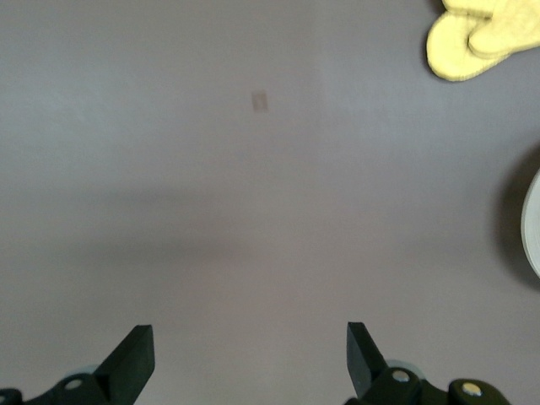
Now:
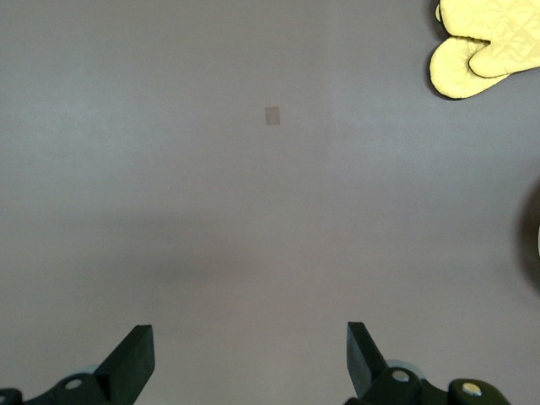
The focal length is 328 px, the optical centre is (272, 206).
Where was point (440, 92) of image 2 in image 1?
[437, 73]
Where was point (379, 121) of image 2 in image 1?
[372, 105]
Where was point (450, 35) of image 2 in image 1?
[448, 8]
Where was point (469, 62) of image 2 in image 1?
[469, 40]
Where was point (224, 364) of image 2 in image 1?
[219, 356]
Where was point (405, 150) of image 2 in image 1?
[400, 135]
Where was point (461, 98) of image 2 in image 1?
[460, 78]
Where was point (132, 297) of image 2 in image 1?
[121, 292]
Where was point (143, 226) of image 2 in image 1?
[129, 220]
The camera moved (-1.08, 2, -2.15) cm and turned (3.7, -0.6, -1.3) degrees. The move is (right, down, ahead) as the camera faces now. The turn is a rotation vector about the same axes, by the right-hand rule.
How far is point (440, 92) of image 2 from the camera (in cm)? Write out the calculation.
Same point in image 1: (437, 73)
Lens distortion: small
Corrected for the turn = (437, 73) rotated by (-3.7, 0.6, 1.3) degrees = (440, 100)
Shift in y = 100 - 92 = 8 px, too small to triangulate
Depth ≈ 53.4 cm
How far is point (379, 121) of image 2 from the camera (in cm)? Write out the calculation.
Same point in image 1: (372, 105)
Lens distortion: small
Corrected for the turn = (372, 105) rotated by (-3.7, 0.6, 1.3) degrees = (376, 130)
Shift in y = 130 - 121 = 9 px, too small to triangulate
Depth ≈ 55.4 cm
